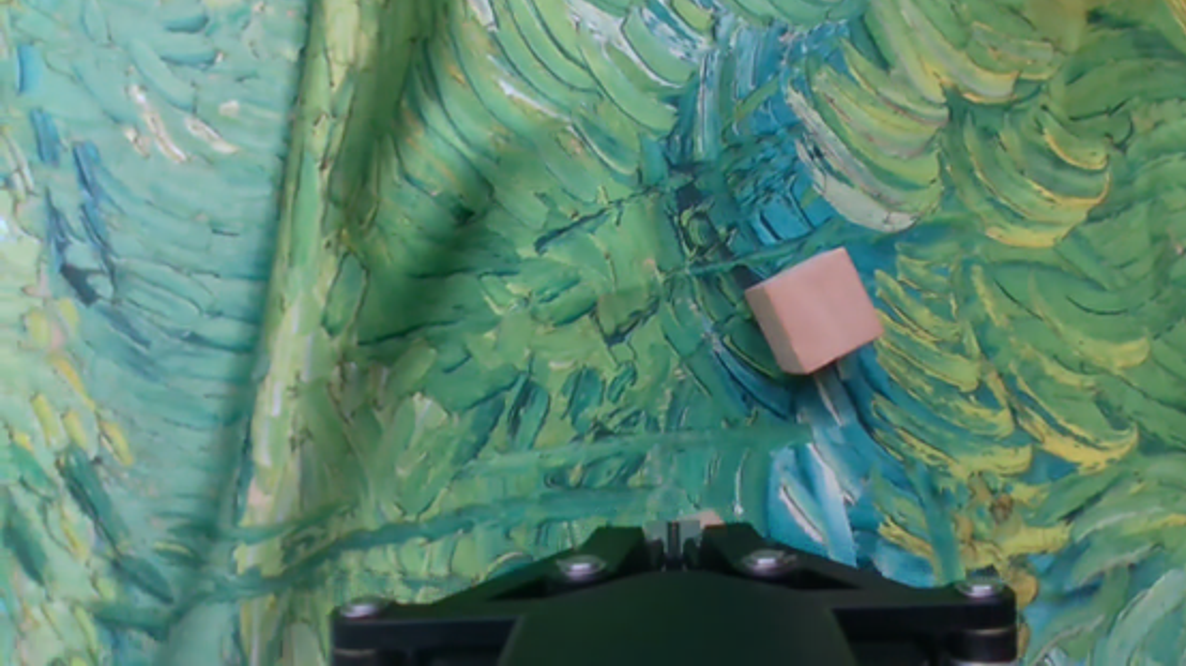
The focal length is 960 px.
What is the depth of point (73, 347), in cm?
29.3
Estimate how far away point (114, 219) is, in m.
0.30
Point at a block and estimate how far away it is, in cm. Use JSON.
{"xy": [810, 305], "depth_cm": 29.9}
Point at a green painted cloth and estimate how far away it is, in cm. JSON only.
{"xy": [431, 138], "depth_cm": 30.8}
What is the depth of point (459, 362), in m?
0.31
